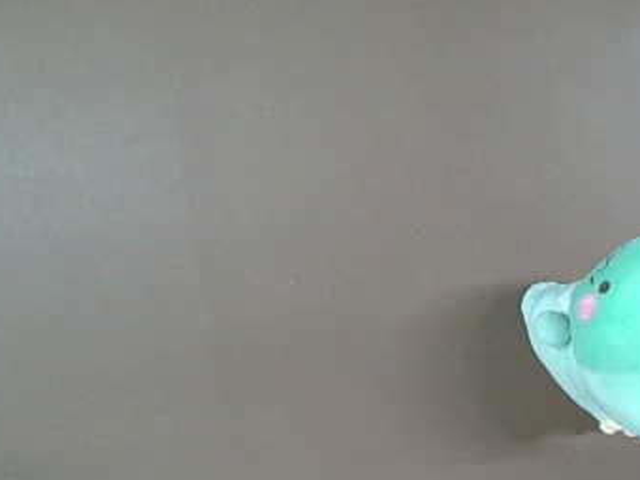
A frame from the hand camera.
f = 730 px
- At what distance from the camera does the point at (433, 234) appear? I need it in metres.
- Approx. 0.576 m.
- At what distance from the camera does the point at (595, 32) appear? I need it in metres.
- Approx. 0.561 m.
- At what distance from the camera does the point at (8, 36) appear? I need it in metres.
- Approx. 0.606 m.
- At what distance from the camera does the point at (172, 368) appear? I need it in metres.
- Approx. 0.598 m.
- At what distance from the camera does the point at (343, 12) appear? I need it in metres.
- Approx. 0.581 m.
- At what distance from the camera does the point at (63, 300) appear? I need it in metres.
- Approx. 0.606 m.
